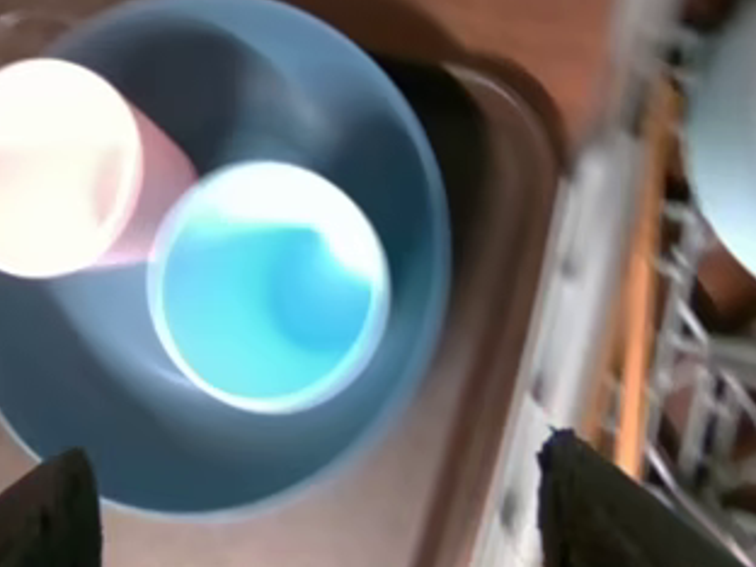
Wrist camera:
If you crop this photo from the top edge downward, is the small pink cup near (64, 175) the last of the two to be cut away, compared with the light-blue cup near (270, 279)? no
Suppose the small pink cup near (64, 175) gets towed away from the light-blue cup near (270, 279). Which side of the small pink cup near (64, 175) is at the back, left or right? right
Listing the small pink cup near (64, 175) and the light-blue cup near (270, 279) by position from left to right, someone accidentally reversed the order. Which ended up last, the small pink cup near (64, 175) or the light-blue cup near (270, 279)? the small pink cup
